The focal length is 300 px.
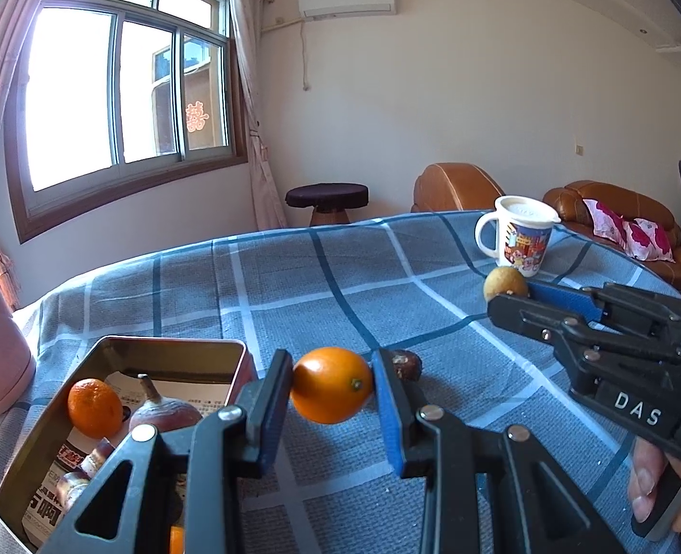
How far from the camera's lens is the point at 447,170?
1.329 meters

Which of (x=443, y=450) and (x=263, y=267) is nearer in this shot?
(x=443, y=450)

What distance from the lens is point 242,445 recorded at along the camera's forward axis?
2.69 inches

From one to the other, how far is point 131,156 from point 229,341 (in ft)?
4.898

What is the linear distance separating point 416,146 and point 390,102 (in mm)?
425

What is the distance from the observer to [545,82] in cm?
166.7

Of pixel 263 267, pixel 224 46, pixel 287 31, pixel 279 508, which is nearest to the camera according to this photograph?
pixel 279 508

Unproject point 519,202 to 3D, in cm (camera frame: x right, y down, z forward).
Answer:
(27.7, -11.6, 38.4)

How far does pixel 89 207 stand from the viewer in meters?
0.831

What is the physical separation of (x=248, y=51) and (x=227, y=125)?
0.630 m

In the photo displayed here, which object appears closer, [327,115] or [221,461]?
[221,461]

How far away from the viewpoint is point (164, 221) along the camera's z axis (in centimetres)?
131.6

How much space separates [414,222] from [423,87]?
7.143 ft

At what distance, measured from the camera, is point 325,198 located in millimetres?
1934

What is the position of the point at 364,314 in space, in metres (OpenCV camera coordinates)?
(0.026, 0.039, 0.304)

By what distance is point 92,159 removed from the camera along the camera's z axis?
2.873ft

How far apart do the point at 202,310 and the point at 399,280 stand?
23.5 cm

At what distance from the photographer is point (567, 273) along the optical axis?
34.5 centimetres

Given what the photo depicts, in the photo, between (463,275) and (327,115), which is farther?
(327,115)

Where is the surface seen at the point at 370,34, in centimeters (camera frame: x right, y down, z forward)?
(26.4, -199.7, 179.7)

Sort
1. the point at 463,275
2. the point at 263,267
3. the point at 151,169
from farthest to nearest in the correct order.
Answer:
the point at 151,169
the point at 463,275
the point at 263,267

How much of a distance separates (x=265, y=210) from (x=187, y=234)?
0.892 m

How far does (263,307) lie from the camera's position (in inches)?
12.07
